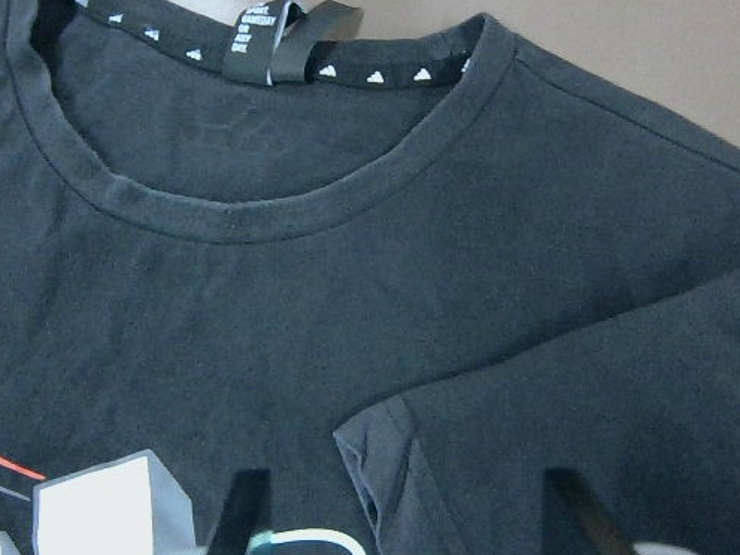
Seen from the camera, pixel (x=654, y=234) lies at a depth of 0.246 meters.
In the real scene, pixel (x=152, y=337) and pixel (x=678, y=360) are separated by 0.172 meters, point to point.
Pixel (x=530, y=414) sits 0.216 meters from the camera.
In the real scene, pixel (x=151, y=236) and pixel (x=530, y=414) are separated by 0.146 meters, point to point.
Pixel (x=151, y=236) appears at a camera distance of 0.252 meters.
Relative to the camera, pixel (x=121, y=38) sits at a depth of 0.290 meters.
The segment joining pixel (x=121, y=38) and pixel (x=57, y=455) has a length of 0.174 meters.
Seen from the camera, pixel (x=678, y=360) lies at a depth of 0.218 meters.
